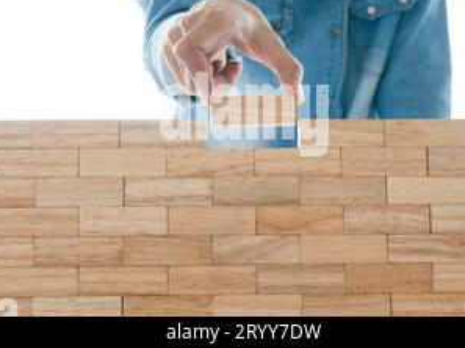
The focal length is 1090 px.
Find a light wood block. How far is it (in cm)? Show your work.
Location: (77, 306)
Edges: (32, 308), (121, 306)
Apparent size = √((121 - 32)² + (308 - 306)²) = 89 px
Real size ≈ 7.6 cm
Distance from the camera = focal length × real size / apparent size = 1090 × 7.6 / 89 = 93.1 cm
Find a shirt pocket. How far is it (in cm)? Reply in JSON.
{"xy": [265, 3], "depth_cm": 128.3}
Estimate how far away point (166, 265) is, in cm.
93.7
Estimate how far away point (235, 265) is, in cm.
93.1
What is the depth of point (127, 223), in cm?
94.5
